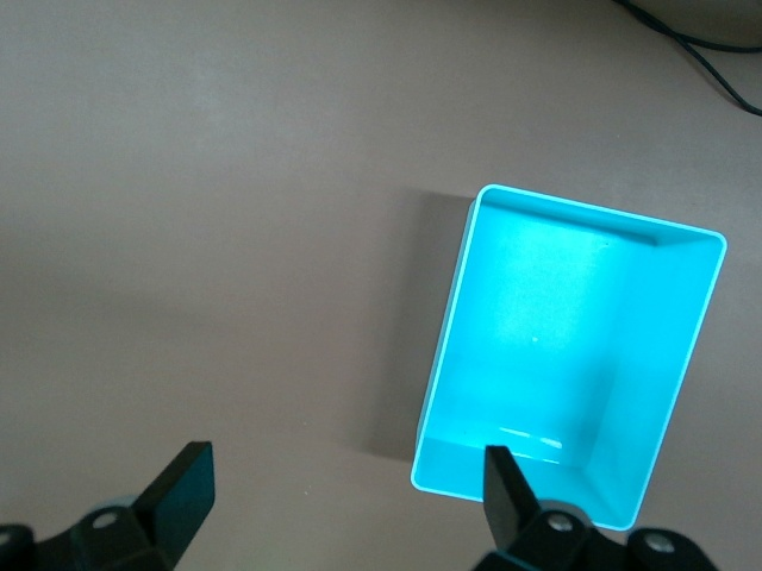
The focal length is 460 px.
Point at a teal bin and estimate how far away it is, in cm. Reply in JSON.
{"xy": [572, 345], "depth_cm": 55.2}
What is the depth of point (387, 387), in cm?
57.1
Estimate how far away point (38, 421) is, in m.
0.60
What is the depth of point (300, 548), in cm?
61.1
